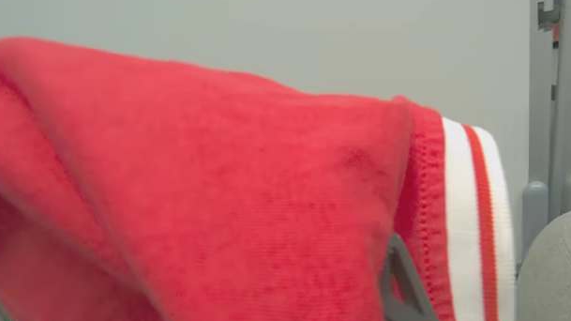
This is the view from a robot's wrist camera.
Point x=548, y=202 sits 69.3 cm from the camera.
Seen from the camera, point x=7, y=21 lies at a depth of 72.5 cm.
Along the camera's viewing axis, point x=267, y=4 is 65.9 cm out.
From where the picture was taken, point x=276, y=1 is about 65.6 cm away.
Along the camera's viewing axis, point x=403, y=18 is 63.5 cm out.
